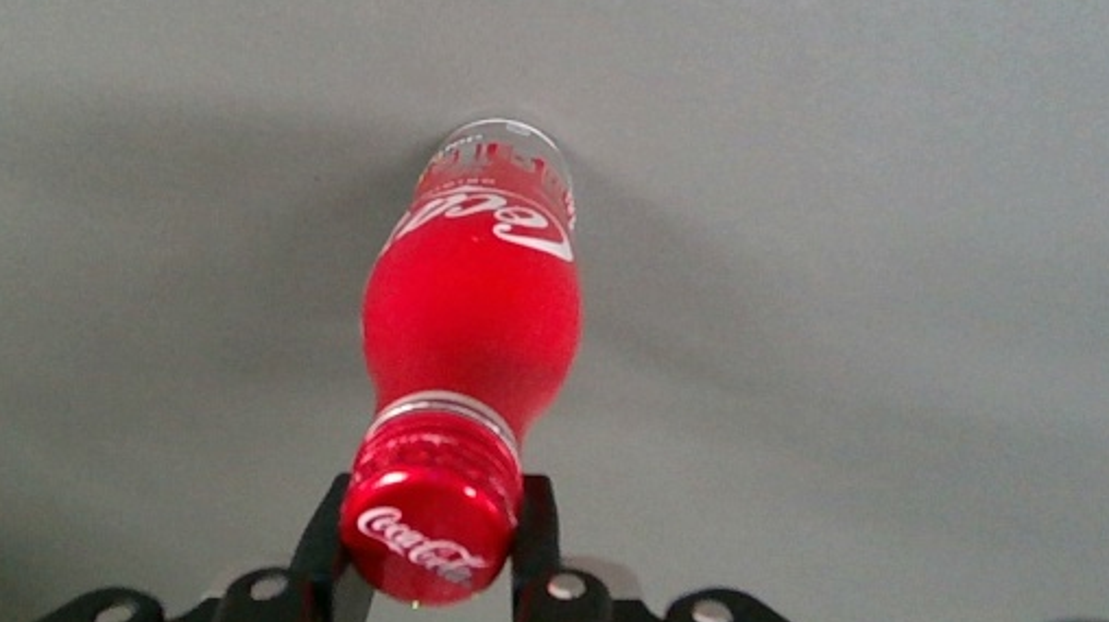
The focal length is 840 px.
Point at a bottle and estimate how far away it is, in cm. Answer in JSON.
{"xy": [474, 278], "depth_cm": 16.0}
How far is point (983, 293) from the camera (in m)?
0.298
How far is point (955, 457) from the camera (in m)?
0.321
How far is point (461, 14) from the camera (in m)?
0.280
